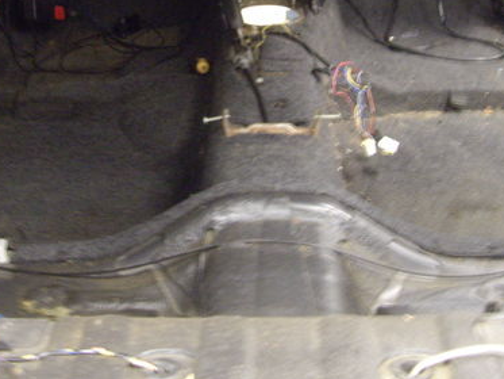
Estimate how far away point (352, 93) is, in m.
1.877
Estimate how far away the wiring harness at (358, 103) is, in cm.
192.0
